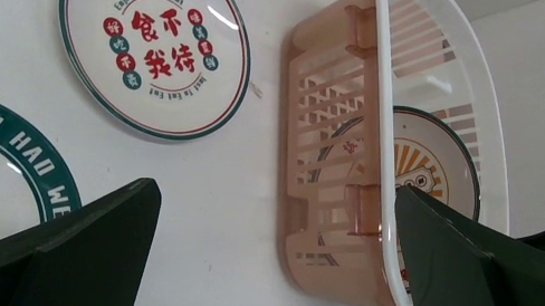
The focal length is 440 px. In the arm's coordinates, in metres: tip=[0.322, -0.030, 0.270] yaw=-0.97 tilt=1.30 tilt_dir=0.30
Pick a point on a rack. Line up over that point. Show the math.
Rack: at (382, 59)
Where the gripper would land: (27, 230)
Offset right in the image ≈ 0.228 m
Offset up in the image ≈ 0.166 m
Image right, in the arm's axes = (cos(yaw), sin(yaw)) = (cos(-0.97), sin(-0.97)) = (0.565, -0.825)
Image up, in the arm's axes = (-sin(yaw), cos(yaw)) = (0.825, 0.565)
Move = offset right × image right + offset up × image up = 0.228 × (0.565, -0.825) + 0.166 × (0.825, 0.565) = (0.266, -0.094) m
Target = tip + move = (0.322, -0.030) + (0.266, -0.094) = (0.588, -0.124) m
Distance to move = √(0.266² + (-0.094)²) = 0.282 m
Lined up before the move (within 0.02 m)? 0.282 ≥ 0.02, so no
